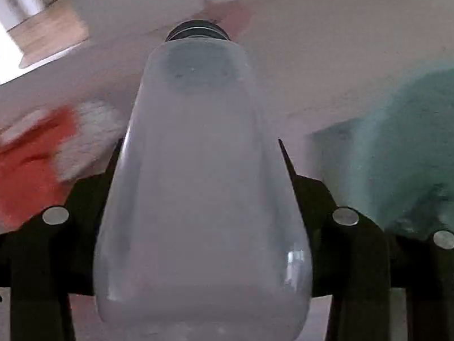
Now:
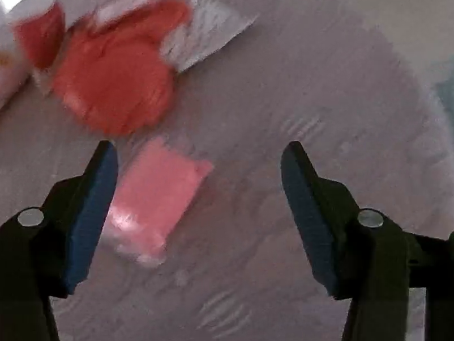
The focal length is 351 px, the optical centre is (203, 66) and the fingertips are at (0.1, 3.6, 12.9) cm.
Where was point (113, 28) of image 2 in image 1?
[18, 146]
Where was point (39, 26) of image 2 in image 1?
out of view
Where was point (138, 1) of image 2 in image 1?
[34, 120]
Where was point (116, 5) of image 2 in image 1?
[16, 127]
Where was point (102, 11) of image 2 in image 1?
[8, 132]
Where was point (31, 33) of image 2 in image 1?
out of view
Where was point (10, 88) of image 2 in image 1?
out of view
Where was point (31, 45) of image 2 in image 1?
out of view
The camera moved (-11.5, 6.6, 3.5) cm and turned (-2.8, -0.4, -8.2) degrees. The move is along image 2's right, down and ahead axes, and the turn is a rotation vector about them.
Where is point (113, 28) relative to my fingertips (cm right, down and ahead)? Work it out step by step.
Same point in image 1: (18, 146)
Lens distortion: too large to triangulate
Depth ~ 26.6 cm
Right of the camera ~ -7.0 cm
Down from the camera ~ -2.9 cm
Offset = (right, down, depth) - fingertips = (-7.0, -2.9, 26.6) - (0.1, 3.6, 12.9) = (-7.1, -6.5, 13.7) cm
Would closing now pinch that exact spot? no
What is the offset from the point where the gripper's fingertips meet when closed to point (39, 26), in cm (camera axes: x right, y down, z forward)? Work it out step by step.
Same point in image 1: out of view, so can't triangulate
Depth ~ 27.8 cm
Right of the camera ~ -14.1 cm
Down from the camera ~ -3.4 cm
Offset = (right, down, depth) - fingertips = (-14.1, -3.4, 27.8) - (0.1, 3.6, 12.9) = (-14.2, -7.0, 14.9) cm
Would closing now pinch that exact spot? no
